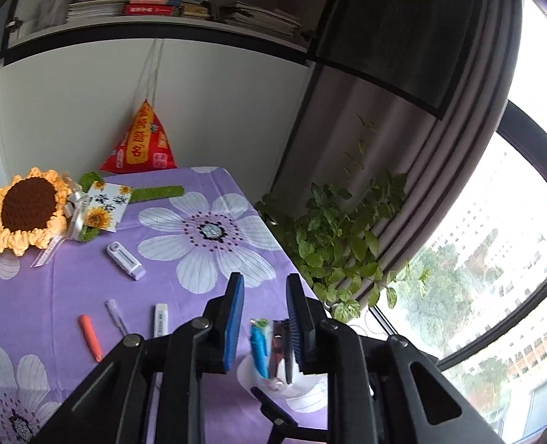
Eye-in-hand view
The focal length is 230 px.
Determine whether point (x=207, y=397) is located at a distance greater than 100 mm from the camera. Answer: yep
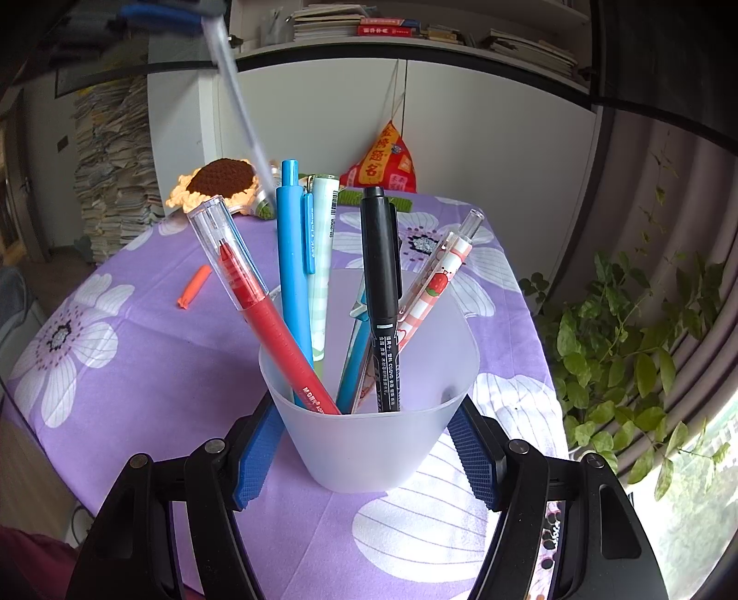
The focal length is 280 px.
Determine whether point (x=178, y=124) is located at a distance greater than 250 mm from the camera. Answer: yep
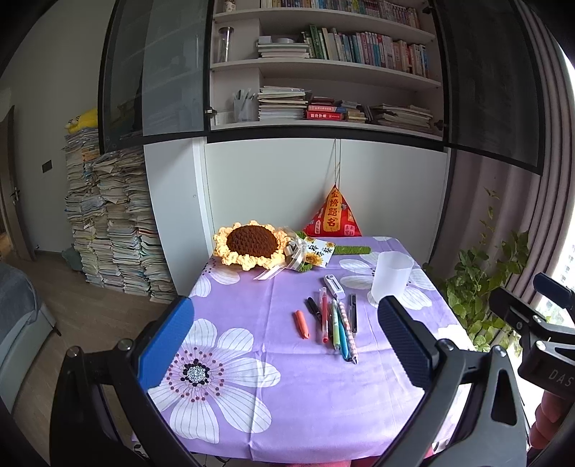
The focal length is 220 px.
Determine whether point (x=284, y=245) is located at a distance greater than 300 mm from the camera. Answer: yep
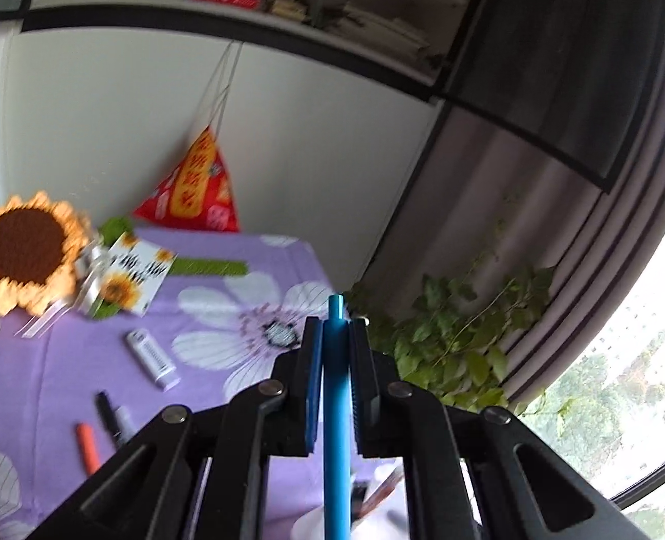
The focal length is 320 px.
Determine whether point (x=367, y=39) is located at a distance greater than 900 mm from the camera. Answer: nope
